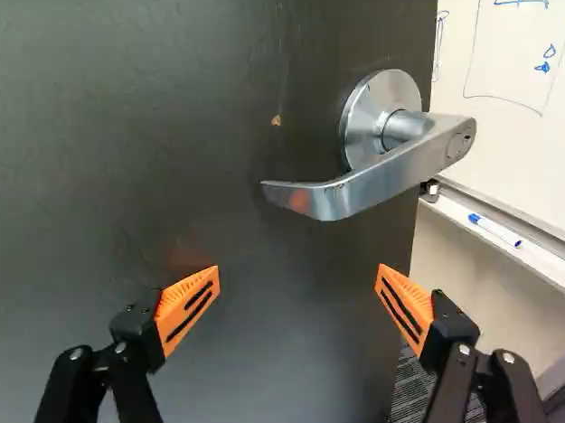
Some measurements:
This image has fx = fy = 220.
Tell me the distance between the camera and the whiteboard. Report lengths in inches.
Answer: 15.8
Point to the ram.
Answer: Not found.
What's the depth of the pen in this frame, in inches?
Answer: 18.4
